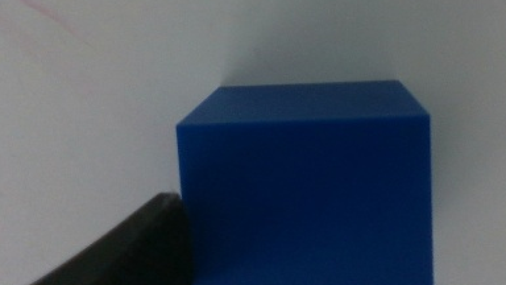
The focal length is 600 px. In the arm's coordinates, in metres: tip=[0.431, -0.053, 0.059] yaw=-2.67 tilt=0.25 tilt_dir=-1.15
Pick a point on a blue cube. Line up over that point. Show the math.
Blue cube: at (305, 155)
Spot straight below the gripper: (368, 228)
Error right in the picture ~ -0.012 m
Error up in the picture ~ 0.015 m
Picture right, in the arm's axes = (cos(yaw), sin(yaw)) = (cos(-2.67), sin(-2.67)) = (-0.891, -0.454)
Picture up, in the arm's axes = (-sin(yaw), cos(yaw)) = (0.454, -0.891)
Move = error right * picture right + error up * picture up = -0.012 * (-0.891, -0.454) + 0.015 * (0.454, -0.891) = (0.018, -0.008) m
Goal = tip + move = (0.431, -0.053) + (0.018, -0.008) = (0.449, -0.061) m
Length of the move = sqrt(0.018**2 + (-0.008)**2) = 0.01970 m
Lined up already (within 0.02 m)? 0.01970 < 0.02, so yes
